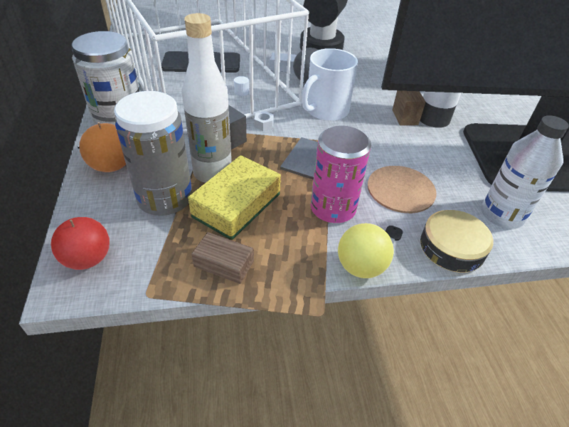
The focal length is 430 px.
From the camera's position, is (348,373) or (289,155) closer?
(289,155)

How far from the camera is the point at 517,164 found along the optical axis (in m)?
0.551

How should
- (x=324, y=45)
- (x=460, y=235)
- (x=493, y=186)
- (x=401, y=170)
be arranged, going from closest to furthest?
1. (x=460, y=235)
2. (x=493, y=186)
3. (x=401, y=170)
4. (x=324, y=45)

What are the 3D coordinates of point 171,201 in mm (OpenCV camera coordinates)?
(-151, -16, 581)

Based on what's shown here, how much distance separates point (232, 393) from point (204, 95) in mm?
1052

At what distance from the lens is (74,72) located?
53.83 inches

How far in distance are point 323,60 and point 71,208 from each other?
488 mm

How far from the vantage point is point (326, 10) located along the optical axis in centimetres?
88.0

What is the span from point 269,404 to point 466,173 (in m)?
0.953

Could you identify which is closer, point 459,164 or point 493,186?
point 493,186

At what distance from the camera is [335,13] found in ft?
2.878

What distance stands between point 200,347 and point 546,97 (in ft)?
3.927

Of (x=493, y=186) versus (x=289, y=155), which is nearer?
(x=493, y=186)

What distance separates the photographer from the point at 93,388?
1.317m

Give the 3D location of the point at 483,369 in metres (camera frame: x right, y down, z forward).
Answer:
(0.650, 0.511, 1.419)

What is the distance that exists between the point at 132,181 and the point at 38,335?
24.74 inches

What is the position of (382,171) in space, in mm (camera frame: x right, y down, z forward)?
(154, -67, 683)

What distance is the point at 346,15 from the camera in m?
1.127

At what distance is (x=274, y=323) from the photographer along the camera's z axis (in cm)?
150.6

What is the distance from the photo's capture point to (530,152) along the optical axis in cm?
53.7

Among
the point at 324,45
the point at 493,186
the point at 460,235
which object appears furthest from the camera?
the point at 324,45

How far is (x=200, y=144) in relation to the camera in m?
0.602

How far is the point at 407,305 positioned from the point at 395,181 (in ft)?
3.370
